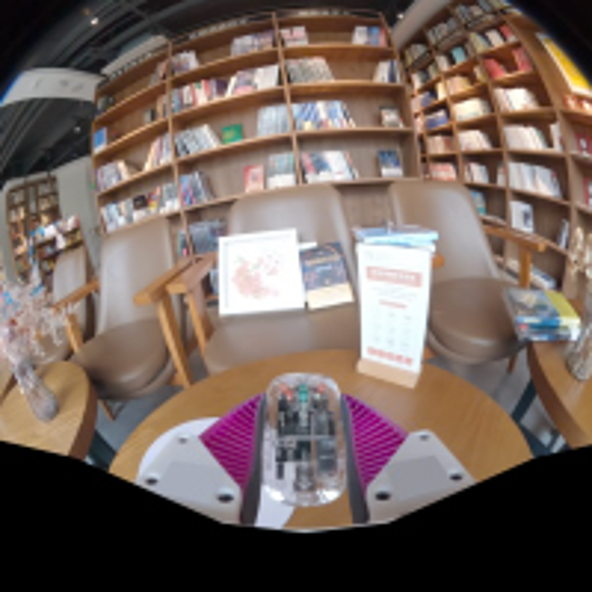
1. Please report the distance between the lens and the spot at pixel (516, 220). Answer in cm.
161.8 centimeters
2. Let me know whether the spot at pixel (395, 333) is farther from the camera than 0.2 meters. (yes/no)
Yes
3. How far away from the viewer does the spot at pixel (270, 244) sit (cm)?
93.9 centimeters
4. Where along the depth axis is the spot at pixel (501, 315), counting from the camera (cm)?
63.6 centimeters
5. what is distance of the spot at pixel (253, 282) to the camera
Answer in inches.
36.3 inches
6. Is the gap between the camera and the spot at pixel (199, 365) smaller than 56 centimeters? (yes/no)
No
